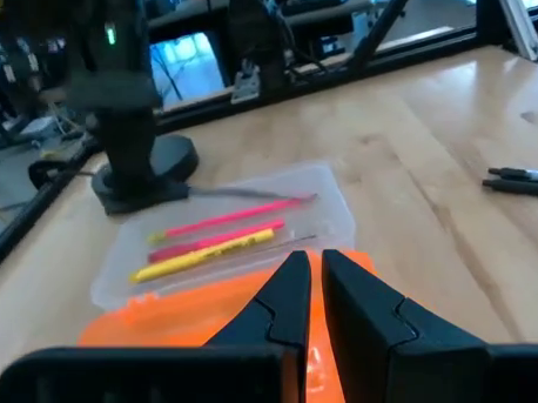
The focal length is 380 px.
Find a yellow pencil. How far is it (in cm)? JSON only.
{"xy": [177, 263], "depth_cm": 34.7}
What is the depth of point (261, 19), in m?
0.59
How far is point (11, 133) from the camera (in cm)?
405.7
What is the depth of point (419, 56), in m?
0.64
